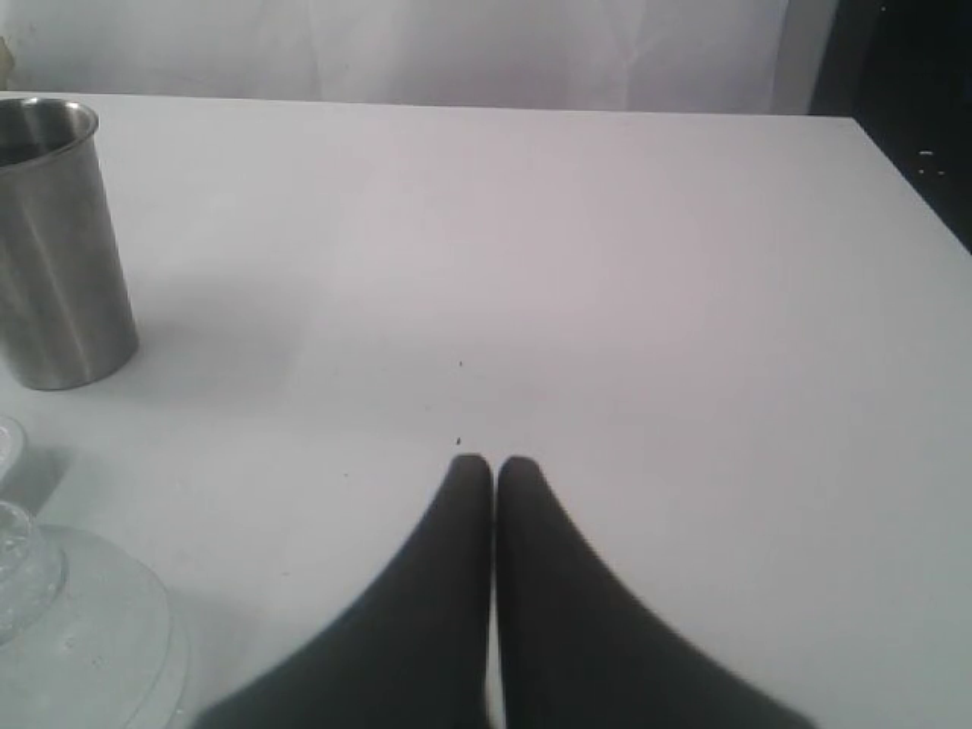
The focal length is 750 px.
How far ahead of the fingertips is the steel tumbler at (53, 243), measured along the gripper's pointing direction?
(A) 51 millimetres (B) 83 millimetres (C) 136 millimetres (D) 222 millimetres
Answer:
D
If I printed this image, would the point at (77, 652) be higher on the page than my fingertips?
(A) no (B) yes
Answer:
A
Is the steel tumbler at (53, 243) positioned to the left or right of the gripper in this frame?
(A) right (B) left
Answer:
B
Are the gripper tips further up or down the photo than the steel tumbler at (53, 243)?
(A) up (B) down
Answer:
B
